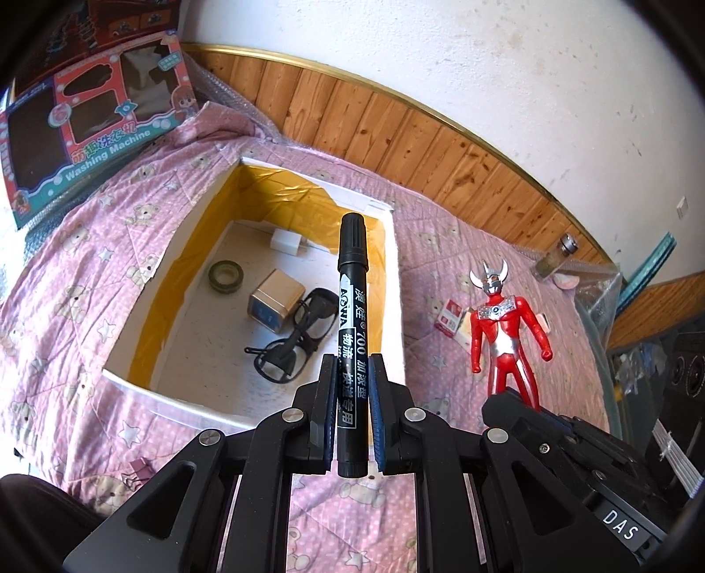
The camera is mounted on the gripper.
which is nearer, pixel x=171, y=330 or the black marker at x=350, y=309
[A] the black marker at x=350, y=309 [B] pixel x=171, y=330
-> A
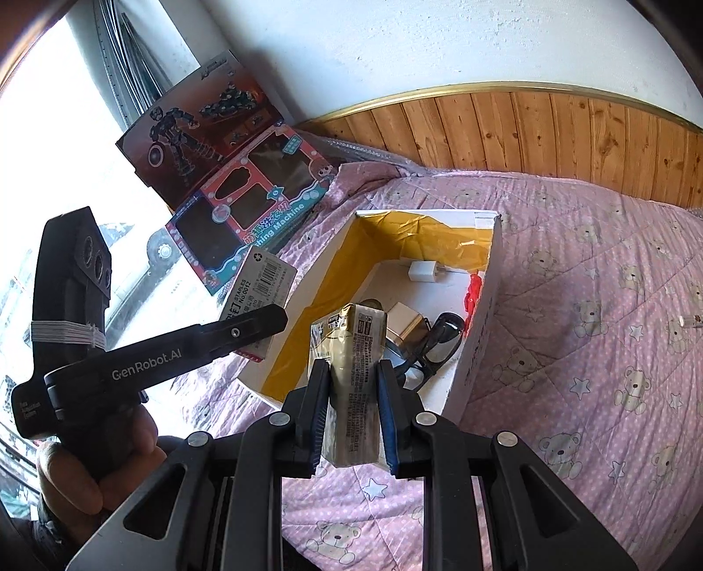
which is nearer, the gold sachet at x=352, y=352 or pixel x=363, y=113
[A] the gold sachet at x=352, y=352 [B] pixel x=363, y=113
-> A
